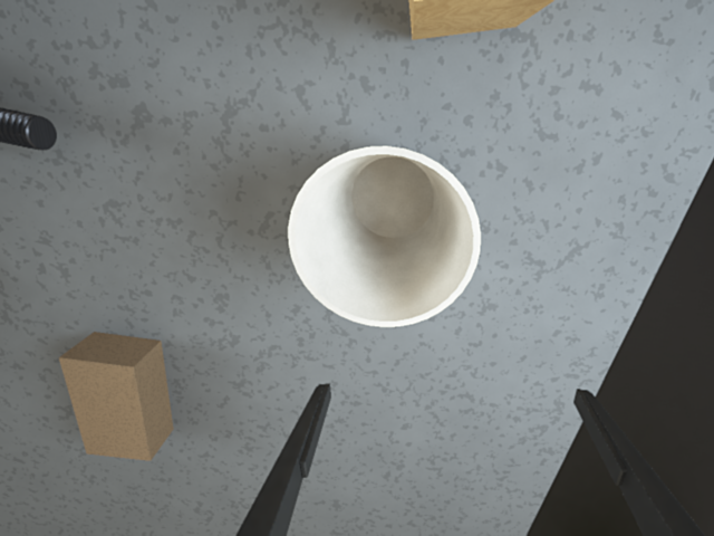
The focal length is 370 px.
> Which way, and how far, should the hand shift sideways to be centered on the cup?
For the cup: 1.3 inches left.
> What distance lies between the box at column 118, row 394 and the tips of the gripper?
The box at column 118, row 394 is 12.2 inches away.
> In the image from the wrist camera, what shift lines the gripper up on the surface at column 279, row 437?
5.6 inches left and 8.9 inches down, roughly.
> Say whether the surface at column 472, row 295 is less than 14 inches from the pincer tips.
Yes.
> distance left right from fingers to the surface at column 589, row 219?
Roughly 4.5 inches right.
